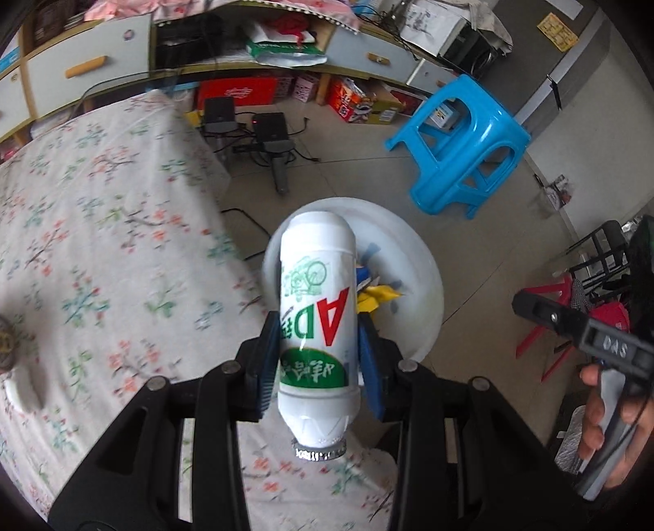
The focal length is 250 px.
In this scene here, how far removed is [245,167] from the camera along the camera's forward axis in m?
0.638

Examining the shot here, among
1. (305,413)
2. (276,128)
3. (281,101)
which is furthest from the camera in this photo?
(281,101)

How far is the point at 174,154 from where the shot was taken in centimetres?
20.4

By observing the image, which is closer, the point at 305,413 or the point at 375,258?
the point at 305,413

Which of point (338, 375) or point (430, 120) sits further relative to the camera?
point (430, 120)

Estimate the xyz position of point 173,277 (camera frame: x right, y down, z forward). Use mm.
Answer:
(-103, 15, 159)

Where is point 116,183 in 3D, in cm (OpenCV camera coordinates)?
(-18.5, -6.7, 16.9)

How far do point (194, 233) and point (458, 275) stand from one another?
0.795 m

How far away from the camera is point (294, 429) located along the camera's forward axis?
87 mm

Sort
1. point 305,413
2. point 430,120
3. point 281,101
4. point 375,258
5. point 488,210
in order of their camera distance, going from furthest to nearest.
point 430,120 → point 488,210 → point 281,101 → point 375,258 → point 305,413

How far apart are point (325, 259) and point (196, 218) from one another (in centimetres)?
13.3

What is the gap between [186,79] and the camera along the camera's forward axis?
54.3 cm

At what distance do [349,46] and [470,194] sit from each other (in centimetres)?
68.1

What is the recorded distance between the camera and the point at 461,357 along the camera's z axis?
59.7 cm

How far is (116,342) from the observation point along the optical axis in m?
0.123

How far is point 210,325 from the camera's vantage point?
154 millimetres

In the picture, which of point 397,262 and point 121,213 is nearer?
point 121,213

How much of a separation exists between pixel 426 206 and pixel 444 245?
14.8cm

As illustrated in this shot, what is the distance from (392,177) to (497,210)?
759 mm

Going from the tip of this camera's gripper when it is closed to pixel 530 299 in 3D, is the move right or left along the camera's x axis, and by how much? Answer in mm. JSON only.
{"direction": "right", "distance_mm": 150}

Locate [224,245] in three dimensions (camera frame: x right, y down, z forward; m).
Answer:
(-0.073, -0.009, 0.188)

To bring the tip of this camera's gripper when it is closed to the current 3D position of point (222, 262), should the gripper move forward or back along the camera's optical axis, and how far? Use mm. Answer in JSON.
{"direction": "forward", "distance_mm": 48}

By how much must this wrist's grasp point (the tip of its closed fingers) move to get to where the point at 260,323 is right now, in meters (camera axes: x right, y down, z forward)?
(-0.040, 0.012, 0.038)

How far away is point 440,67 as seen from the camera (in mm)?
833

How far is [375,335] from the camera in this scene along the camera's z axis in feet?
0.323

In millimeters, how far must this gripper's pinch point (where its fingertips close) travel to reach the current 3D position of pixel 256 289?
71

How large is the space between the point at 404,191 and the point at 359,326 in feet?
2.661
